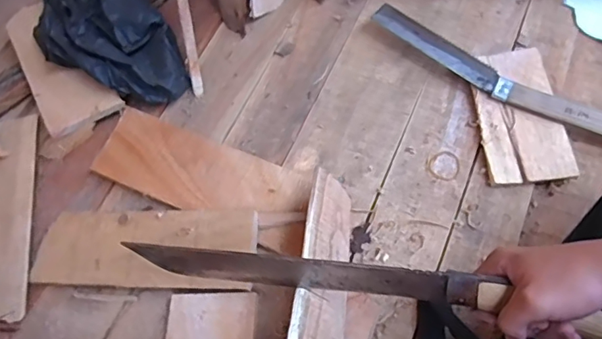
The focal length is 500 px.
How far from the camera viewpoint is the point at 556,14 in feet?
2.179

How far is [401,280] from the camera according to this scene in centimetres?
41.6

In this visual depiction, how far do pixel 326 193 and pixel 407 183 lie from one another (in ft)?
0.387

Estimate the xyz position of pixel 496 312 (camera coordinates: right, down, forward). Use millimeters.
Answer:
(154, 112, 391)

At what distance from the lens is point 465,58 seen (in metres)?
0.624

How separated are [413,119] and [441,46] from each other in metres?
0.104

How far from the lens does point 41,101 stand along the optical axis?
0.638 metres

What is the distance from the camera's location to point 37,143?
642 mm

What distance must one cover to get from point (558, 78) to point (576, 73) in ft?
0.088

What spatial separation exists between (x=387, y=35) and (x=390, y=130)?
147mm

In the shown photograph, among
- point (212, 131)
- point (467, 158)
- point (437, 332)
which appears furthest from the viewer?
point (212, 131)

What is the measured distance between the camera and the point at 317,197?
20.45 inches

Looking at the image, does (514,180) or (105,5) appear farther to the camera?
(105,5)

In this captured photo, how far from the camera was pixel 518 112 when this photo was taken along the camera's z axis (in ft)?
1.962

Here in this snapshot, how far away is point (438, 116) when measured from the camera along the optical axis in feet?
2.040

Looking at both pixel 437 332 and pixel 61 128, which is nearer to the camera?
pixel 437 332

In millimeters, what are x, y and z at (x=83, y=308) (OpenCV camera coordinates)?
(-243, 155, 573)

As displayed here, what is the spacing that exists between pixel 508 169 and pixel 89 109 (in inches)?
20.30

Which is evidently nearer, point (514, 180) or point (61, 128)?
point (514, 180)

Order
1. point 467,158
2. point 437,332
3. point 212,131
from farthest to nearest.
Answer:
point 212,131 > point 467,158 > point 437,332

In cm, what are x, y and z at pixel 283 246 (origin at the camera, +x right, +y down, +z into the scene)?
(-1.9, 8.6, 56.3)

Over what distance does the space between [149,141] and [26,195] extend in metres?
0.159

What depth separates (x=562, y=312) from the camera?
0.343 m
